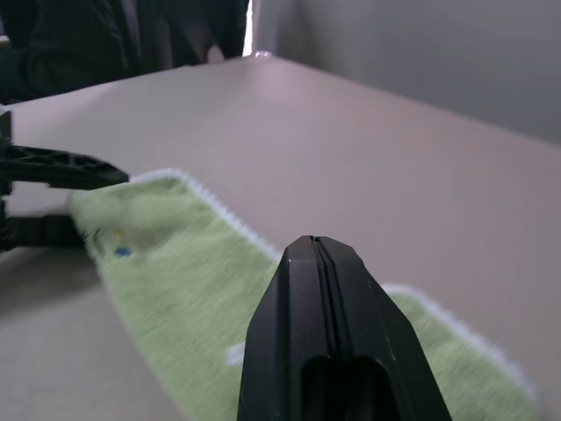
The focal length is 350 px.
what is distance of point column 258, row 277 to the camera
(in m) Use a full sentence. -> Measured from the camera, point column 258, row 277 is 0.227 metres away.
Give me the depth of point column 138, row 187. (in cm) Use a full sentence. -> From where the picture was taken, point column 138, row 187 is about 29.2 centimetres away.
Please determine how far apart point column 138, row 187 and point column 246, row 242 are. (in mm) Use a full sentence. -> A straight line from point column 138, row 187 to point column 246, row 242 would be 111 millimetres long.
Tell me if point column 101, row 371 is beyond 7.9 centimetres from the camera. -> yes
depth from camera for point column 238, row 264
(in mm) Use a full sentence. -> Seen from the camera, point column 238, row 264 lies at a depth of 236 millimetres.
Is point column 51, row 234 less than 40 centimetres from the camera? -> yes
